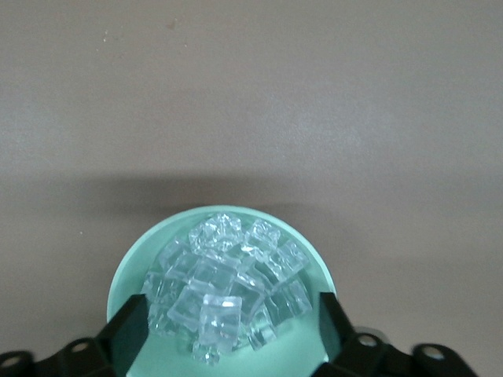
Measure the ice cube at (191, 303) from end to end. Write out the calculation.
Real size ≈ 2.5 cm
Endpoints: (180, 324), (198, 292)
Size in pixels = √((198 - 180)² + (324 - 292)²) = 37 px
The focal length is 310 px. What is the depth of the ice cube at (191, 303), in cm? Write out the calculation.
Distance = focal length × real size / size in pixels = 310 × 2.5 / 37 = 20.9 cm
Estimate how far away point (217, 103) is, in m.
0.21
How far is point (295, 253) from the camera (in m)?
0.18
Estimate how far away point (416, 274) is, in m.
0.23
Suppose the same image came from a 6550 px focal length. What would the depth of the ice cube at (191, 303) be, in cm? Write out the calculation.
Distance = focal length × real size / size in pixels = 6550 × 2.5 / 37 = 442.6 cm
